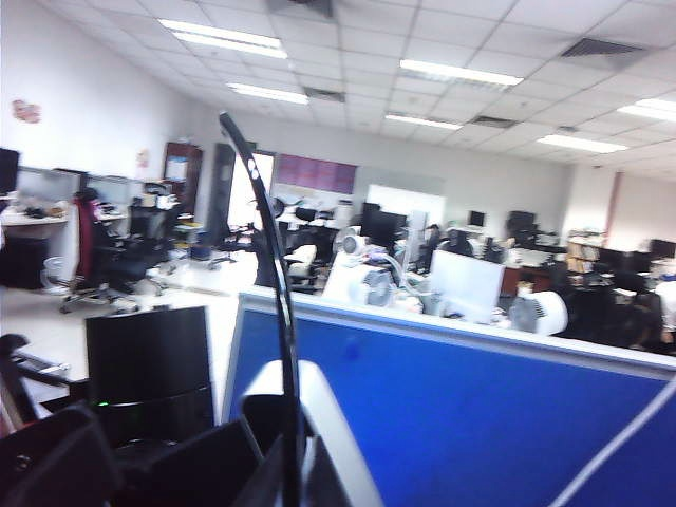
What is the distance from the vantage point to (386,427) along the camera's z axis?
0.511 meters

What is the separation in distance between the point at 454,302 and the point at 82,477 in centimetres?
238.2

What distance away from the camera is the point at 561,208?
6051 mm

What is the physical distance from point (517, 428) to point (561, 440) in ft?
0.160

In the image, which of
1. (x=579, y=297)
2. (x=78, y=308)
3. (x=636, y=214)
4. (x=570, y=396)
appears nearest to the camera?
(x=570, y=396)

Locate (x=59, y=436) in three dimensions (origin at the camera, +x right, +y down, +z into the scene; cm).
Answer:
(-9.2, 6.0, 15.6)

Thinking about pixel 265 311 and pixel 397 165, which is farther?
pixel 397 165

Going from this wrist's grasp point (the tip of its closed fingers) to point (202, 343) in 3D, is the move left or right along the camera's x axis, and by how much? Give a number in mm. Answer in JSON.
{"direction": "left", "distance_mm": 70}

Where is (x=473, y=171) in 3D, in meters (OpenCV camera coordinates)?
(1.638, -1.017, 6.080)

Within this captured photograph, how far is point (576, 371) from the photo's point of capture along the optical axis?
50.0 cm

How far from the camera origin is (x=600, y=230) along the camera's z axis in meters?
5.976

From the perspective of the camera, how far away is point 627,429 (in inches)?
19.80

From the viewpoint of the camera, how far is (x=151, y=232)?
458.7cm

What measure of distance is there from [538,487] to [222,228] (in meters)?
5.335

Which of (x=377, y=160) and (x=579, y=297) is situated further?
(x=377, y=160)

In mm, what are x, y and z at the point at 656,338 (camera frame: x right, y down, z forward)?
(2031, 563, 3136)

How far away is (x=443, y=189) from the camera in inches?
238.86

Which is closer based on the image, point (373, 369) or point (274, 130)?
point (373, 369)

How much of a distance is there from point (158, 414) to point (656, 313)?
3.635 meters

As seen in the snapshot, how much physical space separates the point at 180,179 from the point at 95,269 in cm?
213.1

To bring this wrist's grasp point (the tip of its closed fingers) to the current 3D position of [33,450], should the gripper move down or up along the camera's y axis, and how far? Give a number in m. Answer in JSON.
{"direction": "down", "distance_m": 0.027}

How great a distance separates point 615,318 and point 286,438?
141.05 inches

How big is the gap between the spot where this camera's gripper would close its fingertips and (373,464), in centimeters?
46.0

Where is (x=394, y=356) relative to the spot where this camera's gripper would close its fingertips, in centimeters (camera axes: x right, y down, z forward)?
(6.2, 7.3, 41.1)

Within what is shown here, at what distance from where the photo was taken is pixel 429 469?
51.6 centimetres

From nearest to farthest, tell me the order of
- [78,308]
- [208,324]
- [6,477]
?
1. [6,477]
2. [208,324]
3. [78,308]

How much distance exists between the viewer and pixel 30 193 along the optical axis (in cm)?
405.1
